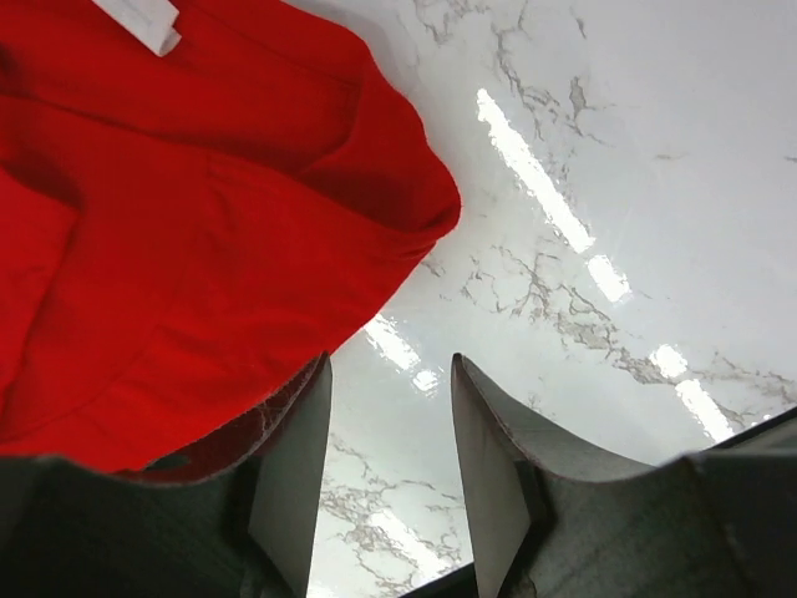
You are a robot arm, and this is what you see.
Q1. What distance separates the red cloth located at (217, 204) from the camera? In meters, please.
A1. 0.190

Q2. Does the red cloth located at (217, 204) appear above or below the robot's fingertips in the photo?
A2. above

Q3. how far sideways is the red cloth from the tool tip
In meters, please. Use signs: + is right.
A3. -0.068

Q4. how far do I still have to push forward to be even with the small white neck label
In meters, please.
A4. 0.098

